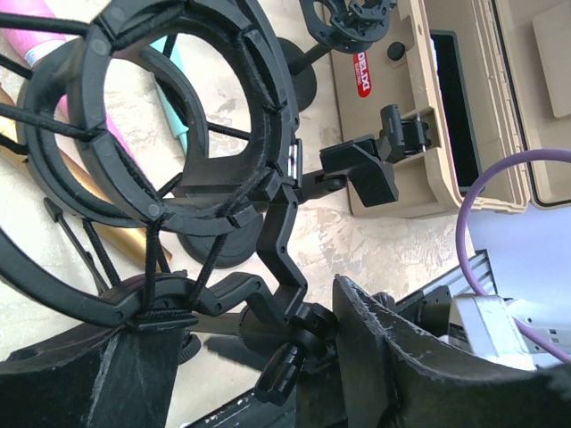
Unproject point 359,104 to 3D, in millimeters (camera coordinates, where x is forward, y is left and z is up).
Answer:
(572, -109, 162)

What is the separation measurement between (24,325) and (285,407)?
28.3 centimetres

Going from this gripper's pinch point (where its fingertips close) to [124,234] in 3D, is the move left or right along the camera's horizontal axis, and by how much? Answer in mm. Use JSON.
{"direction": "left", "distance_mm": 135}

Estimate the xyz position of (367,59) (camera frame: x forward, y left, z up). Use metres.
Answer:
(0.558, -0.118, 0.225)

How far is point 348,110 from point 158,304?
53.3 cm

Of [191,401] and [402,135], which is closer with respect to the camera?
[191,401]

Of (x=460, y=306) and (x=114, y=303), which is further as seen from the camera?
(x=460, y=306)

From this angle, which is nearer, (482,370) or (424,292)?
(482,370)

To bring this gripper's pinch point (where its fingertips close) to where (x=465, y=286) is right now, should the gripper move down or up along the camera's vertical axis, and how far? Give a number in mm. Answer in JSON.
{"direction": "down", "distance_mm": 119}

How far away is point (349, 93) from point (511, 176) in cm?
28.1

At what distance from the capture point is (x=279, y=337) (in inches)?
5.37

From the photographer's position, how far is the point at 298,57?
1.742ft

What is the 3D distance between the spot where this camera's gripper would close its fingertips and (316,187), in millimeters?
169

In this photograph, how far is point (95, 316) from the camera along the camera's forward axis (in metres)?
0.09

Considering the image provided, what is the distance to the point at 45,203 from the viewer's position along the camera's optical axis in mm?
329

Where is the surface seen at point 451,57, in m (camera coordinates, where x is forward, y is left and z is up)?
(0.648, -0.280, 0.265)

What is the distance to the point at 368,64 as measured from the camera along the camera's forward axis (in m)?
0.56

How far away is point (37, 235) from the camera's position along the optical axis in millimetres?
322

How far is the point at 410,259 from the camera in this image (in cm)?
66.7

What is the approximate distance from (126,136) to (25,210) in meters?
0.12

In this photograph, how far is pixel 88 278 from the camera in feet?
1.12

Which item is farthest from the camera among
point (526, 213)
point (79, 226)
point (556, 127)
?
point (526, 213)

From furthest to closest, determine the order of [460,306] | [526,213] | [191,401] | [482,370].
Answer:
[526,213] → [191,401] → [460,306] → [482,370]

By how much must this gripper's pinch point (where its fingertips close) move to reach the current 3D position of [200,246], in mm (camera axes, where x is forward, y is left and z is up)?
(254, 80, -9)

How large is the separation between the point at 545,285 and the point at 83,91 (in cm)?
90.0

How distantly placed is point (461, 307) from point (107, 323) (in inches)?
6.23

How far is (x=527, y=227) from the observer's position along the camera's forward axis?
768mm
